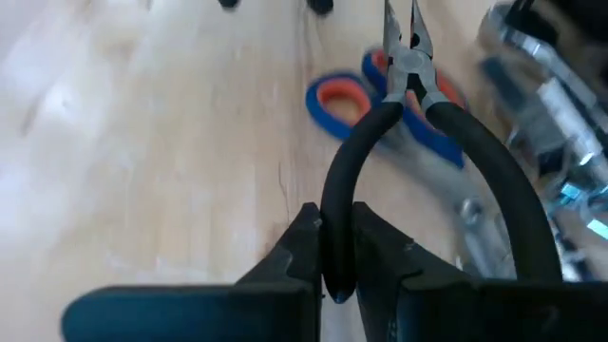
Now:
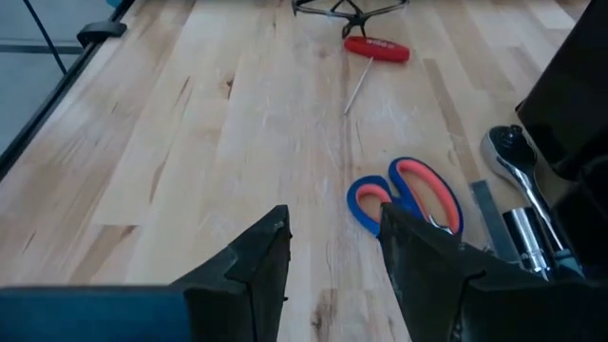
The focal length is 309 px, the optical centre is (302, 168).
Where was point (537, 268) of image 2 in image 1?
[585, 155]
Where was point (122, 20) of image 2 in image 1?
out of view
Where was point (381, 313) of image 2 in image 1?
hidden
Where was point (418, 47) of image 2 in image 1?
out of view
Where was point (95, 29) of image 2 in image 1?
out of view
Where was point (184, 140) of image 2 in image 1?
[82, 56]
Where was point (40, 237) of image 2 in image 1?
out of view
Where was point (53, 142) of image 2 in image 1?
out of view
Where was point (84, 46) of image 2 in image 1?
out of view
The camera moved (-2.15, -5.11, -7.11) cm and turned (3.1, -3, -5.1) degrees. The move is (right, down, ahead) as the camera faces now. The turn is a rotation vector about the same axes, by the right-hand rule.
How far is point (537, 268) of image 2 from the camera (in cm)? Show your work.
Match in image 1: (585, 155)
Lens distortion: small
With the camera's turn undone = (585, 155) rotated by (-3.1, 3, 5.1) degrees = (616, 199)
Disparity in x = 616 − 537 = 79 px
Pixels from centre = 616 − 302 = 314 px
Depth = (focal length × move right − pixels from centre × move ahead) ÷ disparity = (309 × (-2.15) − 314 × (-7.11)) ÷ 79 = (-664.35 − (-2232.54)) ÷ 79 = 1568.19 ÷ 79 = 19.9 cm
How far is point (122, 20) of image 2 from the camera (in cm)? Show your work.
Match in image 1: out of view, so can't triangulate
Depth ≈ 43.2 cm
